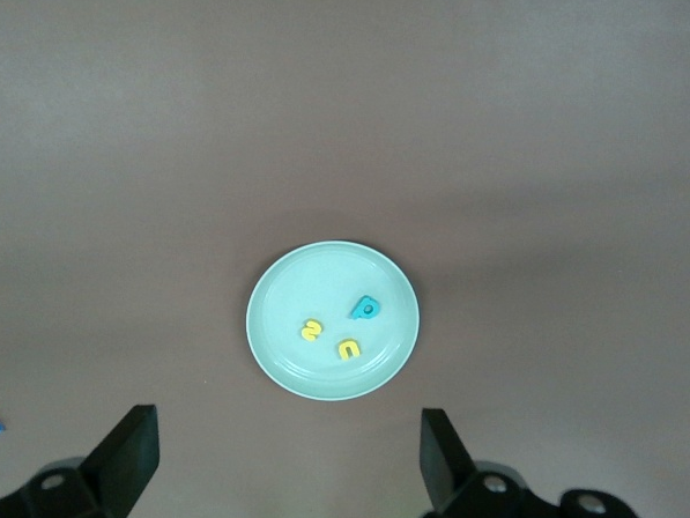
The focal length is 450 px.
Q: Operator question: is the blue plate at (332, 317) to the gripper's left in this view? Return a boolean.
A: false
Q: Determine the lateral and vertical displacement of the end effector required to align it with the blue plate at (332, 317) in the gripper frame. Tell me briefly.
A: Shift 2.5 cm right and 5.7 cm down.
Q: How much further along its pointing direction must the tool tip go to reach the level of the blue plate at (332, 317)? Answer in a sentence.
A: The along-axis distance from the fingertips to the blue plate at (332, 317) works out to 36.5 cm.
